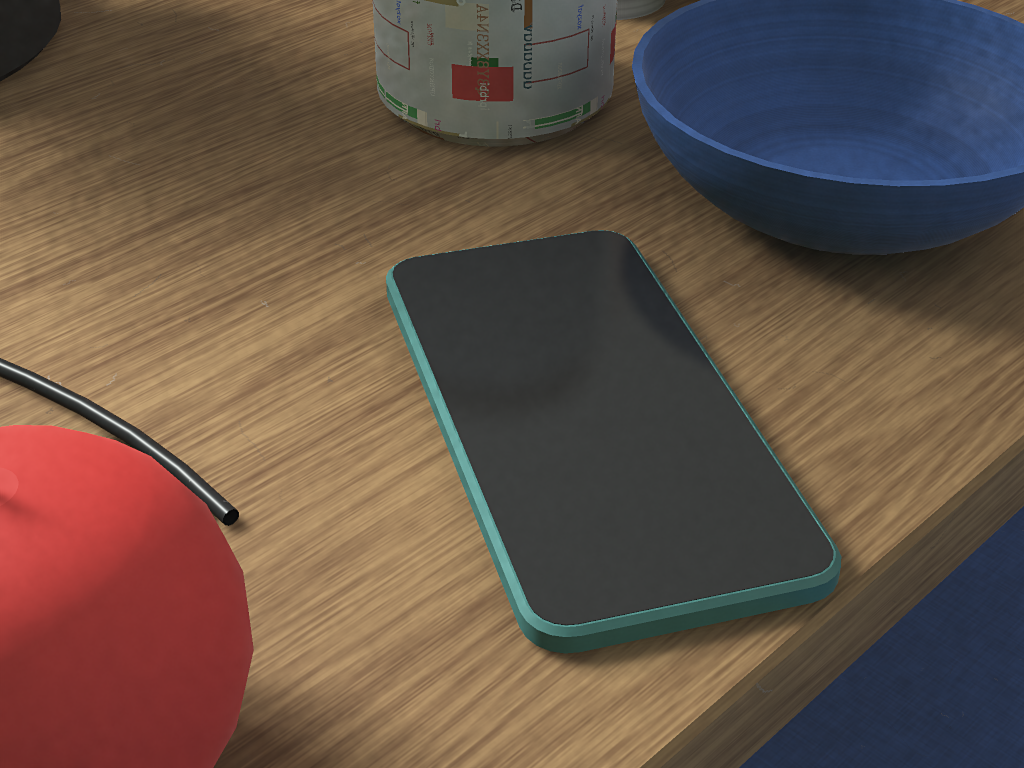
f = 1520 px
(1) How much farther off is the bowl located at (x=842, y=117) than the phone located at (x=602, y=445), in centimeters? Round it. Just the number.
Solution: 14
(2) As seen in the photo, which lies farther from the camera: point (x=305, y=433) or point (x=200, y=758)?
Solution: point (x=305, y=433)
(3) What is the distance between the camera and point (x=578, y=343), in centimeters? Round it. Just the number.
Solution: 41
